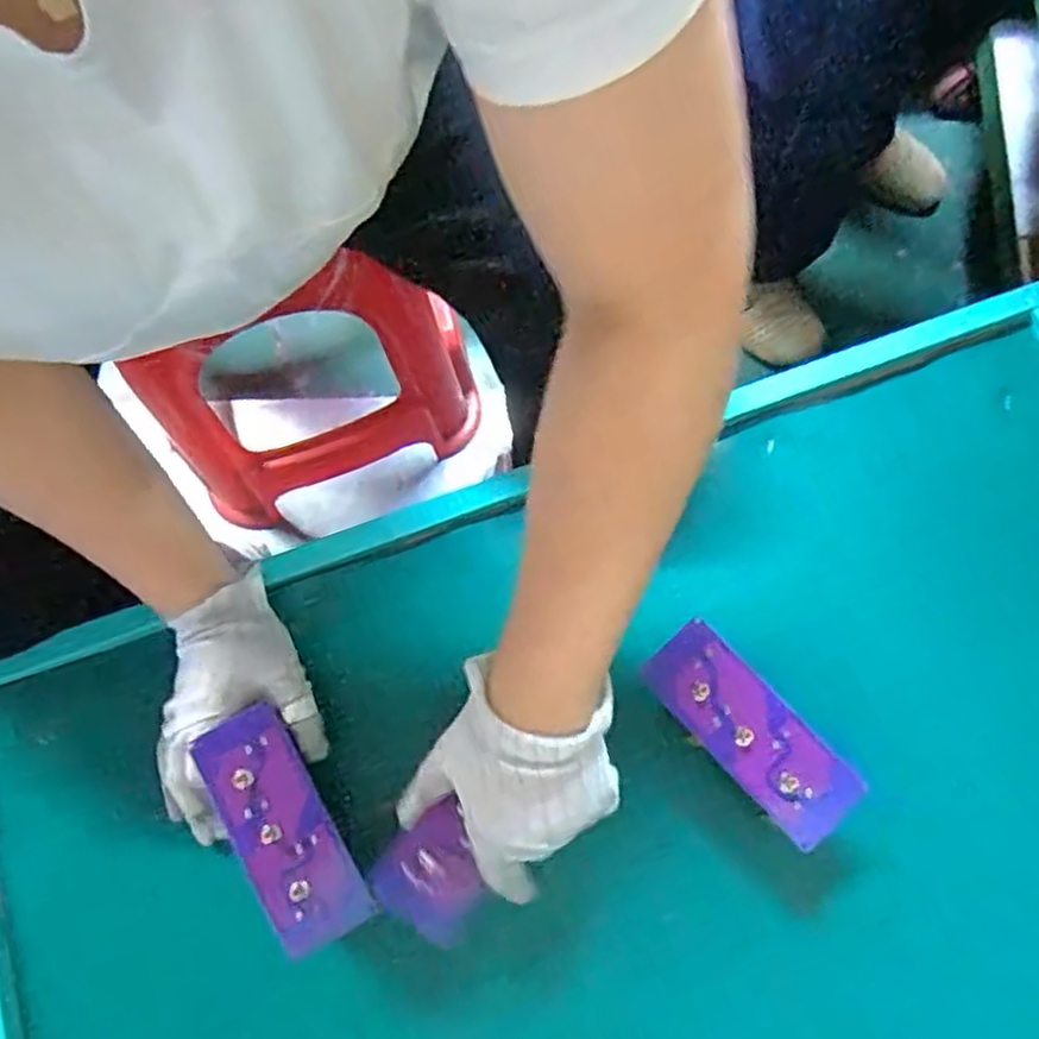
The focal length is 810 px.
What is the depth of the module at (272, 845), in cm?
46.5
